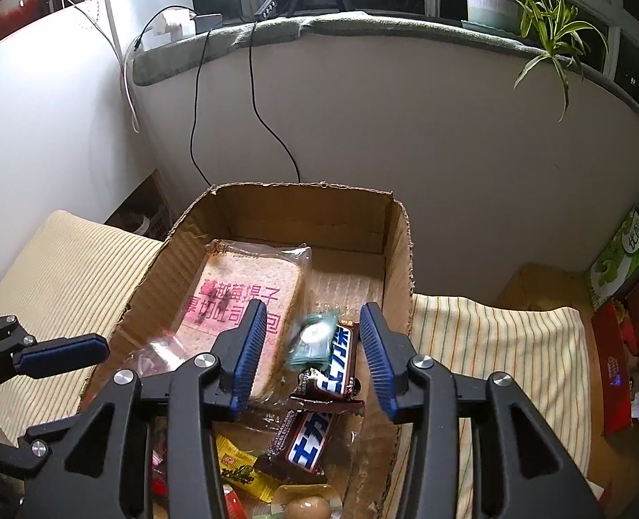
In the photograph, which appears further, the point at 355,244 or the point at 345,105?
the point at 345,105

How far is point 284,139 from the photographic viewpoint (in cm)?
47.5

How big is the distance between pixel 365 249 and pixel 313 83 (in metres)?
0.309

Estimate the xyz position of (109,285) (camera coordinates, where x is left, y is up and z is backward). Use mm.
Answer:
(234, -34, -245)

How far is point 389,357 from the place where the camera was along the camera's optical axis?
0.270 feet

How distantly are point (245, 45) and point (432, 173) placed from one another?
39.0cm

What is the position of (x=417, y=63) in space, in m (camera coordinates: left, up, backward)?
(-0.148, 0.281, -0.310)

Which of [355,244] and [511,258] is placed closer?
[355,244]

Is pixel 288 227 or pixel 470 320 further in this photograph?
pixel 288 227

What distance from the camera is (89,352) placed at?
0.099 m

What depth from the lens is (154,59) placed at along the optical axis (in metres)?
0.386

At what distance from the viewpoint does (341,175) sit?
1.659 feet

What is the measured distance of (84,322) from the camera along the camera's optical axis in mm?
214

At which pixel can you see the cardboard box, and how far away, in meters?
[399,242], 0.190 meters

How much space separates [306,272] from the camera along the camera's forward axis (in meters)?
0.196

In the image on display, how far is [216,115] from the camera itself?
0.463 m

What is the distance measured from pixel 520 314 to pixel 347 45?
408 mm

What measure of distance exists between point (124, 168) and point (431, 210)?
0.722m
